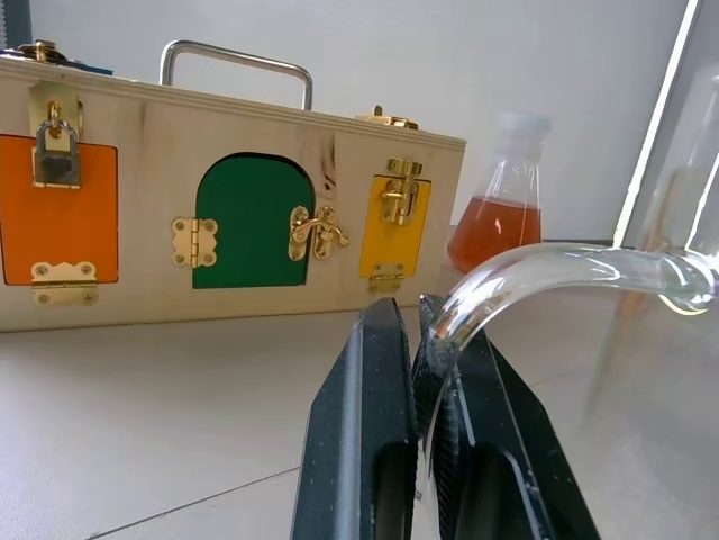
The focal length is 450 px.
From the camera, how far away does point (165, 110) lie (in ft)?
0.696

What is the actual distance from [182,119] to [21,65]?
6.5 cm

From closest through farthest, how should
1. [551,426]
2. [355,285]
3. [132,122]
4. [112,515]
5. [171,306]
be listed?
1. [551,426]
2. [112,515]
3. [132,122]
4. [171,306]
5. [355,285]

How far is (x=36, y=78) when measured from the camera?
18.4cm

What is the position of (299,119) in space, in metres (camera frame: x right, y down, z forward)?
(-0.034, -0.086, 0.247)

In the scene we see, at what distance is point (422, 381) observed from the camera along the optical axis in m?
0.072

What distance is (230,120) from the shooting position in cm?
22.9

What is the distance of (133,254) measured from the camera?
0.746ft

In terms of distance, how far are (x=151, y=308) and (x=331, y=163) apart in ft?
0.434

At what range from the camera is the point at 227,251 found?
25.2 cm

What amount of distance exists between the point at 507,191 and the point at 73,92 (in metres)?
0.358

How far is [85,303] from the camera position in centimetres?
22.4

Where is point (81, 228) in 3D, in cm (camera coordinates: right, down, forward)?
(-13.6, -2.1, 21.3)

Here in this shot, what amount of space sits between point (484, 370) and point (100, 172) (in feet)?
0.687

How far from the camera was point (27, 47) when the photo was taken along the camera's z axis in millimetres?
198

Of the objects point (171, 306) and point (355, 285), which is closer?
point (171, 306)

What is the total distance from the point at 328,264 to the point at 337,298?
0.027m

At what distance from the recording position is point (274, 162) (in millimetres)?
248

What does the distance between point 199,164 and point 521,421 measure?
211 millimetres

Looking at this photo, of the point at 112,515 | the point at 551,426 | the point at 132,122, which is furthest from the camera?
the point at 132,122

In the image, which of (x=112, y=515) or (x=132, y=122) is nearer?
(x=112, y=515)

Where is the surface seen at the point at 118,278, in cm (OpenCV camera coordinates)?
(-12.6, 0.3, 22.8)

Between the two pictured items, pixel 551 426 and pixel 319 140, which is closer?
pixel 551 426
